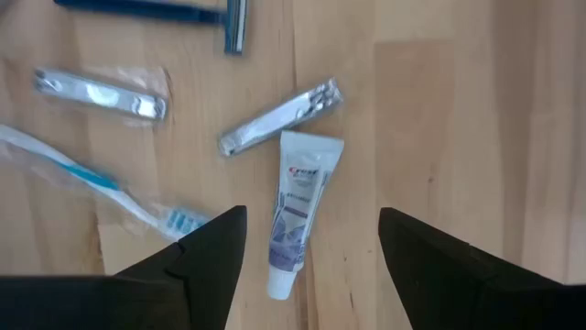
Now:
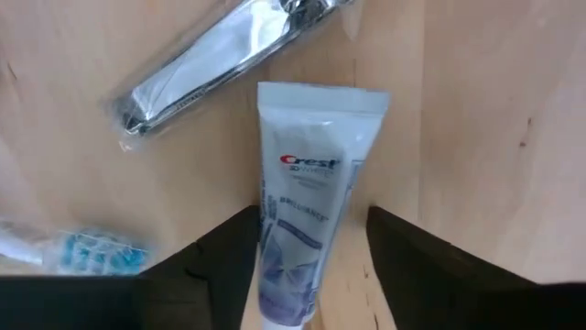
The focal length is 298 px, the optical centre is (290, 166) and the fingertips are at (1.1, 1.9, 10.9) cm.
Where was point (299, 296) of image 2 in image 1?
[293, 248]
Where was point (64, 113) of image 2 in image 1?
[192, 141]
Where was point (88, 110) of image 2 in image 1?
[205, 141]
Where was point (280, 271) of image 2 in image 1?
[283, 234]
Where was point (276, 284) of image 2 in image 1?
[281, 242]
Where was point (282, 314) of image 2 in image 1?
[282, 261]
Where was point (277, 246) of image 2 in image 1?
[283, 221]
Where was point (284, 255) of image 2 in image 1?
[286, 225]
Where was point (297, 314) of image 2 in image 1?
[291, 262]
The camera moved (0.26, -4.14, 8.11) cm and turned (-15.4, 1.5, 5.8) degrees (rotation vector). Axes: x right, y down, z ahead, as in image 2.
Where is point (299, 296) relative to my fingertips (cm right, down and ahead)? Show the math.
Same point in image 1: (293, 248)
Lens distortion: small
Corrected for the turn = (293, 248) rotated by (15.4, -1.5, -5.8) degrees = (289, 166)
Shift in y = 166 − 296 = -130 px
Pixels from centre = 166 − 166 = 0 px
Depth = (focal length × move down − pixels from centre × move ahead) / shift = (298 × (-4.14) − 0 × 8.11) / (-130) = (-1233.72 − 0) / (-130) = -1233.72 / (-130) = 9.5 cm
Right of the camera = (x − centre x) × depth / focal length = (299 − 290) × 9.5 / 298 = 0.3 cm
Down from the camera = (y − centre y) × depth / focal length = (296 − 166) × 9.5 / 298 = 4.1 cm
From the fingertips = (right, down, depth) − fingertips = (0.3, 4.1, 9.5) − (1.1, 1.9, 10.9) = (-0.8, 2.2, -1.4) cm
Between the fingers? maybe
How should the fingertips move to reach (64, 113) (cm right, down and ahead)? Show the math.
Same point in image 1: (192, 141)
Lens distortion: small
Corrected for the turn = (192, 141) rotated by (15.4, -1.5, -5.8) degrees = (171, 67)
Shift in x = 171 − 64 = 107 px
Pixels from centre = 171 − 290 = -119 px
Depth = (focal length × move right − pixels from centre × move ahead) / shift = (298 × 0.26 − (-119) × 8.11) / 107 = (77.48 − (-965.09)) / 107 = 1042.57 / 107 = 9.7 cm
Right of the camera = (x − centre x) × depth / focal length = (64 − 290) × 9.7 / 298 = -7.4 cm
Down from the camera = (y − centre y) × depth / focal length = (113 − 166) × 9.7 / 298 = -1.7 cm
From the fingertips = (right, down, depth) − fingertips = (-7.4, -1.7, 9.7) − (1.1, 1.9, 10.9) = (-8.5, -3.6, -1.2) cm
Between the fingers? no
